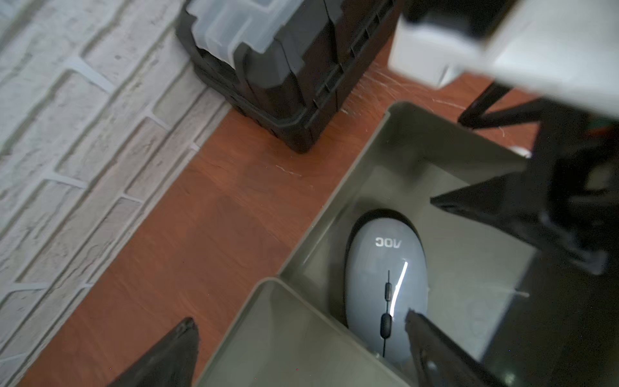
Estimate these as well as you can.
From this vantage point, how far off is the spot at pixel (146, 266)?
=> 424 mm
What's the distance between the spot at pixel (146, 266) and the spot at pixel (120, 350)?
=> 143 mm
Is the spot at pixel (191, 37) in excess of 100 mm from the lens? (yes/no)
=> yes
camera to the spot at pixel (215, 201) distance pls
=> 422 mm
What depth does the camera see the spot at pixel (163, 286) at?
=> 406 mm
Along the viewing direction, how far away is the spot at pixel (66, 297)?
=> 401 mm
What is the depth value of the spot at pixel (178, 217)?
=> 431 mm
